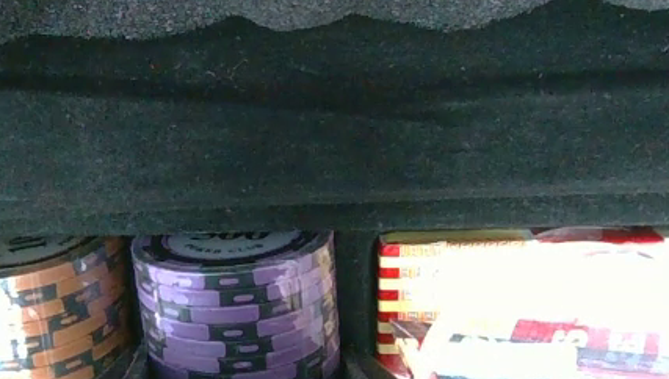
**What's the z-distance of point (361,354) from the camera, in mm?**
about 130 mm

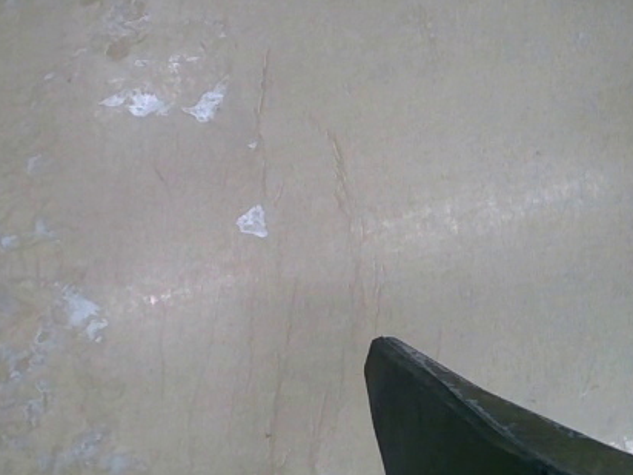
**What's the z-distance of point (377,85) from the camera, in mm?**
about 364 mm

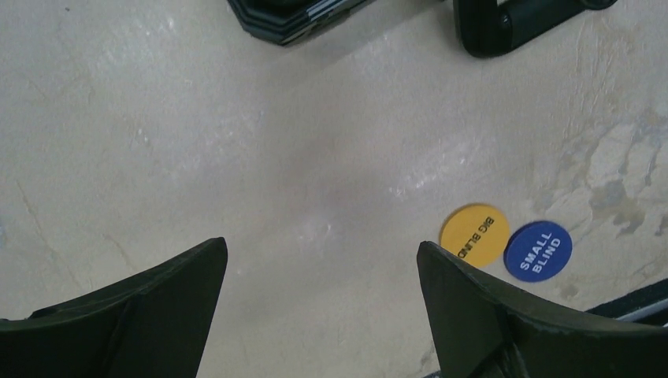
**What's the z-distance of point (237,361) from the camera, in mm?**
about 260 mm

